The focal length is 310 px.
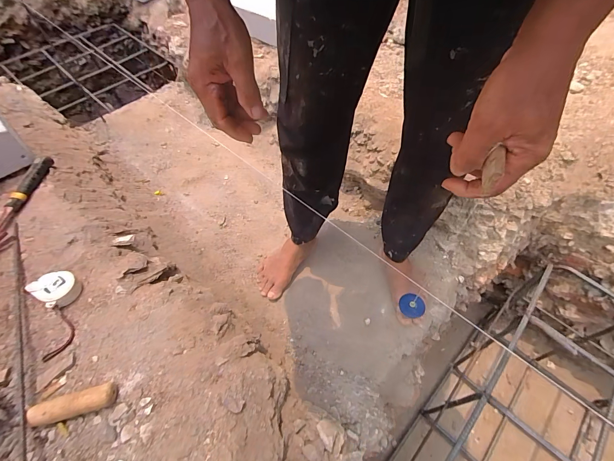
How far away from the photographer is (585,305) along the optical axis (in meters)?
0.928

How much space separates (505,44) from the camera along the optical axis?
37.2 cm

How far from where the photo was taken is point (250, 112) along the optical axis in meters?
0.350

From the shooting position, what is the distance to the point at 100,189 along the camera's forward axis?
803 millimetres

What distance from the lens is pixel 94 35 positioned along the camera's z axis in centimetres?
169.3

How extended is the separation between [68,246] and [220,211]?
0.380 m

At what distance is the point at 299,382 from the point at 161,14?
6.572 ft

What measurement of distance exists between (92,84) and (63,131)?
1.195 meters

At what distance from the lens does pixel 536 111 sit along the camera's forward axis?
0.780 ft

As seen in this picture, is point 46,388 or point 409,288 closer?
point 46,388

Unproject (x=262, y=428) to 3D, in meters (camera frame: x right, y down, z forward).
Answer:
(-0.068, 0.303, 0.481)

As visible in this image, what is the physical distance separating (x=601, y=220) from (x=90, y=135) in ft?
5.171

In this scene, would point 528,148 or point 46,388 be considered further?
point 46,388

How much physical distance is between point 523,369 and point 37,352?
1331 mm

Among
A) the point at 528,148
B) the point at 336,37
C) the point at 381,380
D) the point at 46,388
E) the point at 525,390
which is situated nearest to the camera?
the point at 528,148

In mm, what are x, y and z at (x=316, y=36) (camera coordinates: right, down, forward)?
(12, -257, 417)

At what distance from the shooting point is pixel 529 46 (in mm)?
229

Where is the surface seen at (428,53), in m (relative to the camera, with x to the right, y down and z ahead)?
(0.158, -0.229, 0.408)

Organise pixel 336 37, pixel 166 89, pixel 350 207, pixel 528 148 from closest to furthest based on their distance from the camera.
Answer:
pixel 528 148 < pixel 336 37 < pixel 350 207 < pixel 166 89

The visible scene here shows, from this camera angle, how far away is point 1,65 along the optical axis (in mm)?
1467

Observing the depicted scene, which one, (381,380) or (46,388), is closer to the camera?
(46,388)

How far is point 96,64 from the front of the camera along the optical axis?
1.850m

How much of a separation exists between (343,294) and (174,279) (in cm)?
39.4
